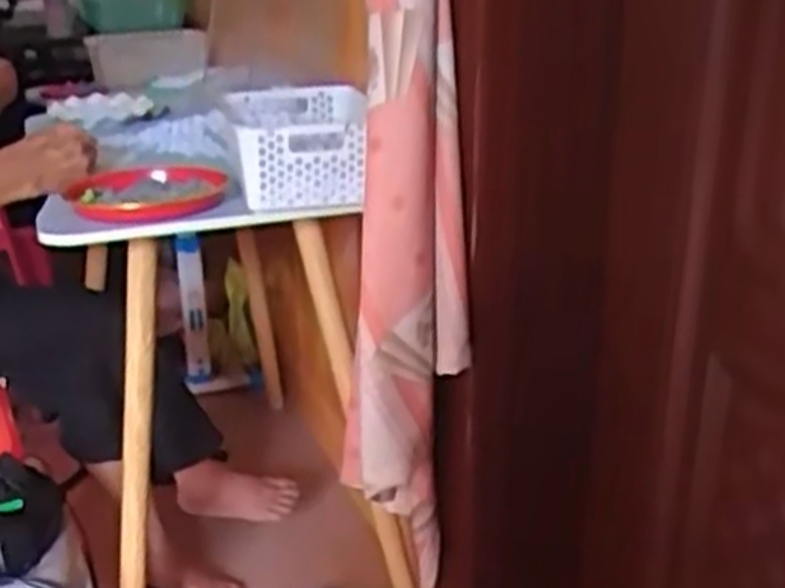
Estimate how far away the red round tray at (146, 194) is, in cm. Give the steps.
Opposite edges: (63, 198), (228, 187)
Actual span ~ 22.5 cm
Apparent span = sqrt((228 - 63)**2 + (198 - 187)**2) = 165 px
Focal length ~ 1030 px
Depth = focal length * actual span / apparent span = 1030 * 22.5 / 165 = 140.5 cm
